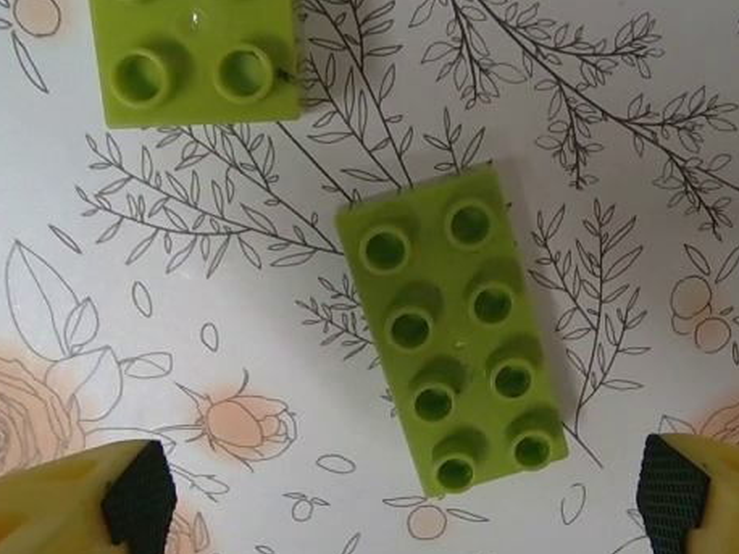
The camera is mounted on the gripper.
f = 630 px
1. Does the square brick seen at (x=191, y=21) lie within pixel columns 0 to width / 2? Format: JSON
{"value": "yes"}
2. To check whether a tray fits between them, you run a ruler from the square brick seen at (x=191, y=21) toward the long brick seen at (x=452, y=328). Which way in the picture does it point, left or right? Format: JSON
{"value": "right"}
